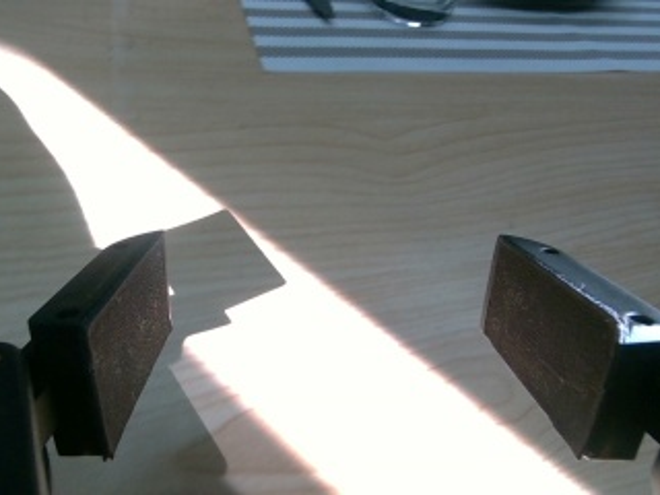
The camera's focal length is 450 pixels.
Query: How far from the camera would you say the spot at pixel (442,295) is? No need to be exact.
Result: 6 inches
Query: what depth is the spot at pixel (17,106) at
No need to be exact.
Result: 7 inches
Query: Does the spot at pixel (438,258) or the spot at pixel (456,409) sit farther from the camera?
Result: The spot at pixel (438,258)
